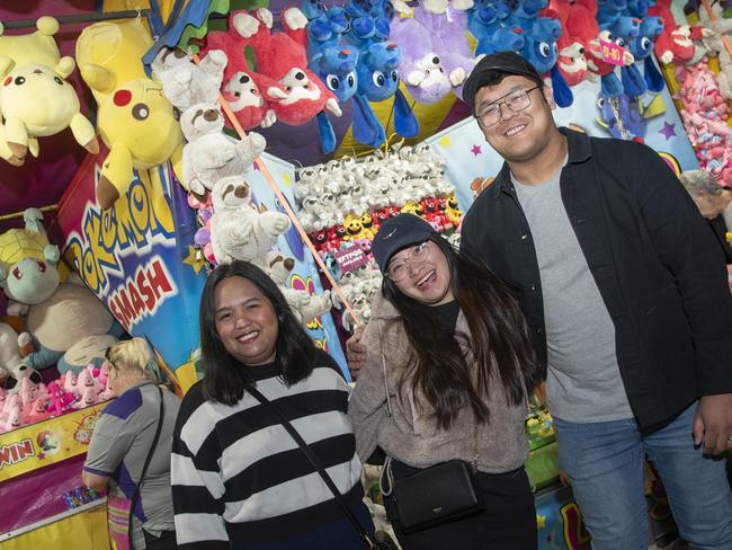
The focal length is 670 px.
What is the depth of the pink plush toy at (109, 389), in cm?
418.6
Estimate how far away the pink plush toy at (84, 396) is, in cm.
420.3
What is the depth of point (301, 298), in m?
2.559
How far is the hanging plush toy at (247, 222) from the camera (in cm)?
242.6
